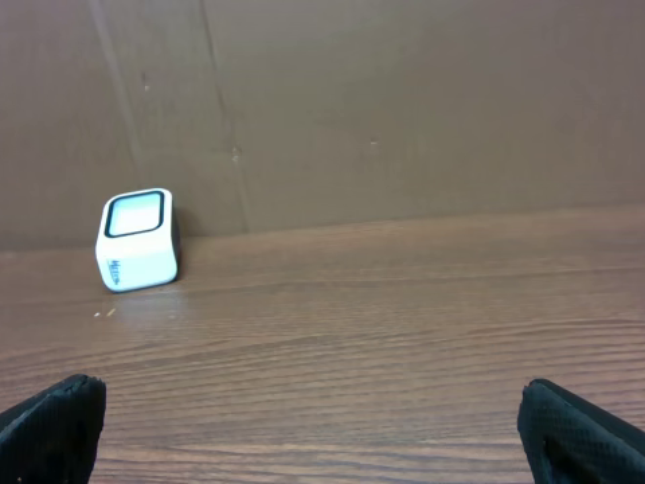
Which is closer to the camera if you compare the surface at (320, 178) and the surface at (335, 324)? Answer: The surface at (335, 324).
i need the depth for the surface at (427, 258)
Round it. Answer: 20in.
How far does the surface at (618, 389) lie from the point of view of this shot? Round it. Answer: 12in.
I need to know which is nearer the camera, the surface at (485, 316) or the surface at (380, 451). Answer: The surface at (380, 451).
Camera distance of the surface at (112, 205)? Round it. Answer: 22in.
